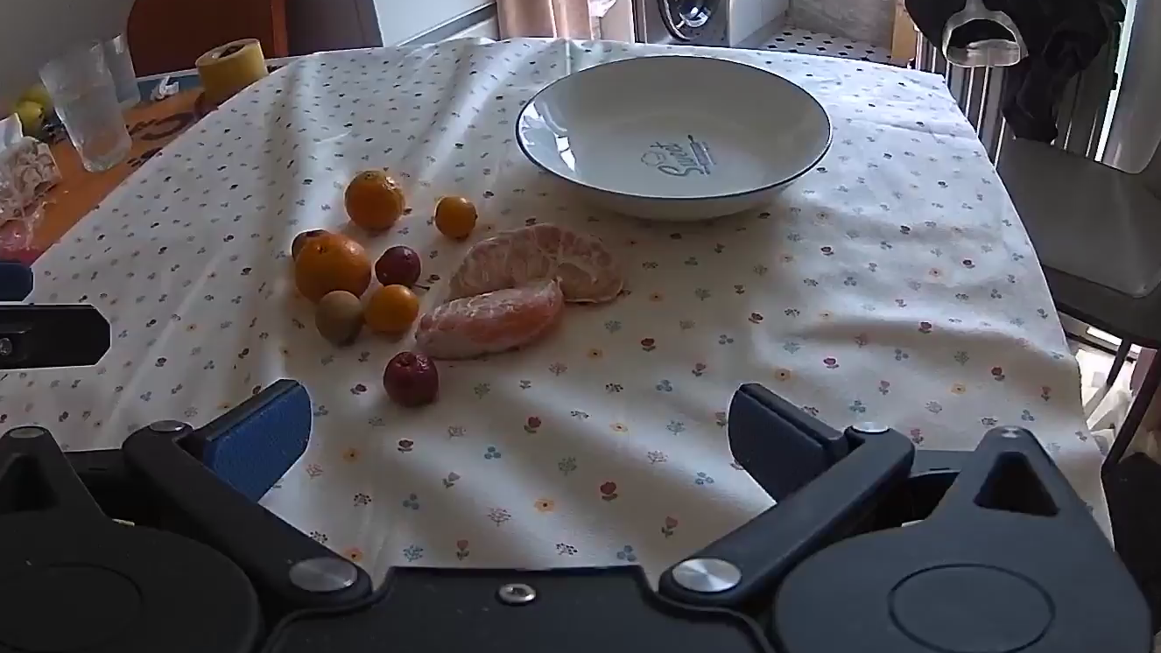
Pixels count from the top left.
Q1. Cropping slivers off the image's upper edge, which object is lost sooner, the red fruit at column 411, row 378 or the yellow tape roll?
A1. the yellow tape roll

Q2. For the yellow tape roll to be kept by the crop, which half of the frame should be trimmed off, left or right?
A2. right

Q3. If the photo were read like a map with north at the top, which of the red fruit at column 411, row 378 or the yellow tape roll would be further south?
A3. the red fruit

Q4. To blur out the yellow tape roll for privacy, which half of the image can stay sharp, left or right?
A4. right

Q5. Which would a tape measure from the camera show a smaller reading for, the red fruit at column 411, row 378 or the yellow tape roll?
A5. the red fruit

